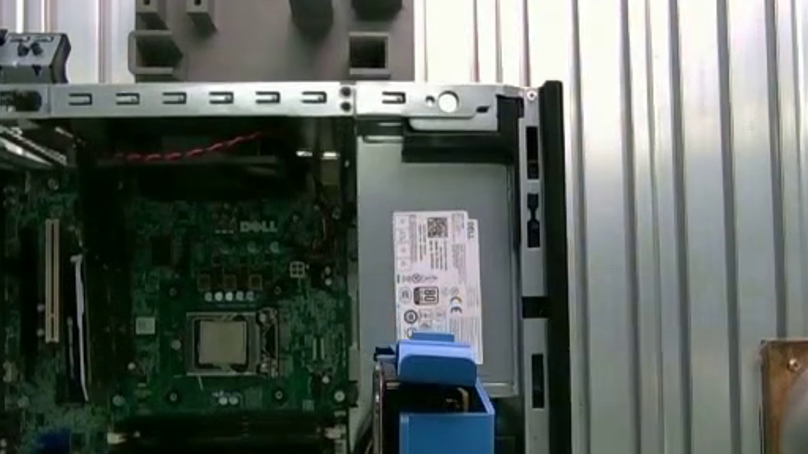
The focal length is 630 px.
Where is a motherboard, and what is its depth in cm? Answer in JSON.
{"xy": [179, 317], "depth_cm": 44.1}
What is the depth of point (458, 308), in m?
0.311
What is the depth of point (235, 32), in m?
0.461
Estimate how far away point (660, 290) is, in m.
0.480
